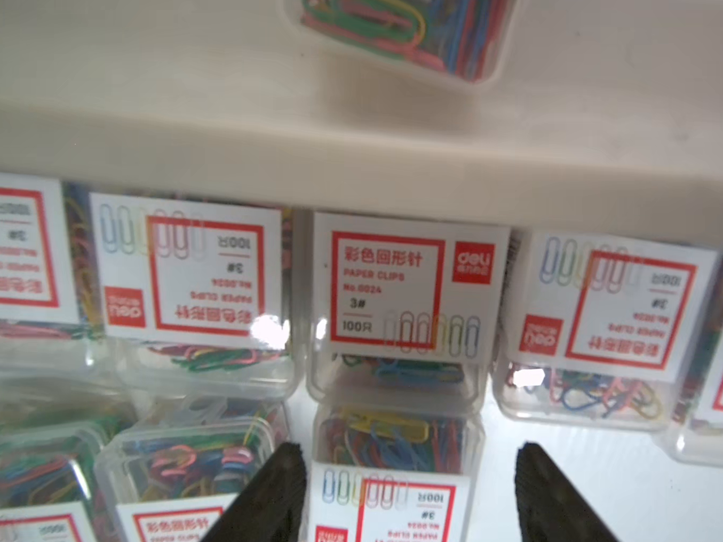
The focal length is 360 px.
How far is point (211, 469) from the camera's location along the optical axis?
12.1cm

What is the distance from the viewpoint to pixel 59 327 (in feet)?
0.355

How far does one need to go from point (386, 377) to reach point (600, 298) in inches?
2.37

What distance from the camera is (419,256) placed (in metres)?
0.087

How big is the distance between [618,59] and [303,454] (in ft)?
0.505

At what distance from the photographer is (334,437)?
0.113 metres

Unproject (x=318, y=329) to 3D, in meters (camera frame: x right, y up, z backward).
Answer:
(-0.010, -0.014, -0.097)

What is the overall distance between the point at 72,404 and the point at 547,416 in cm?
15.5

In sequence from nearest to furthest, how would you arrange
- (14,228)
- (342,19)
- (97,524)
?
1. (342,19)
2. (14,228)
3. (97,524)

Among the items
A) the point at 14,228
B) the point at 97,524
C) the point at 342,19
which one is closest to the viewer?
the point at 342,19

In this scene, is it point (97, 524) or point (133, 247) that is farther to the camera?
point (97, 524)

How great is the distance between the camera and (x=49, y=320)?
4.22 inches

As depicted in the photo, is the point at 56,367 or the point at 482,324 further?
the point at 56,367

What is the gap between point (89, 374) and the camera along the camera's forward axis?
0.388 feet

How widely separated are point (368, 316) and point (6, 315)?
0.312ft

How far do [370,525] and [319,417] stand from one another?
1.35 inches

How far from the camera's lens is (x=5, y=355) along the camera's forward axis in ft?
0.380

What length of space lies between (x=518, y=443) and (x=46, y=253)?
0.150m

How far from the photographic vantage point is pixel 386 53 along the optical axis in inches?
3.15

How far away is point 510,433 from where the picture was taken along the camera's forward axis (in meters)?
0.124

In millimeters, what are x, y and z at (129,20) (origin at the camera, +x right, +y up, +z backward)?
(-59, 61, -101)

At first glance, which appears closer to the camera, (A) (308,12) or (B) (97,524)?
(A) (308,12)

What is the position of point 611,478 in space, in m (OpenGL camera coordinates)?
(0.094, -0.073, -0.124)
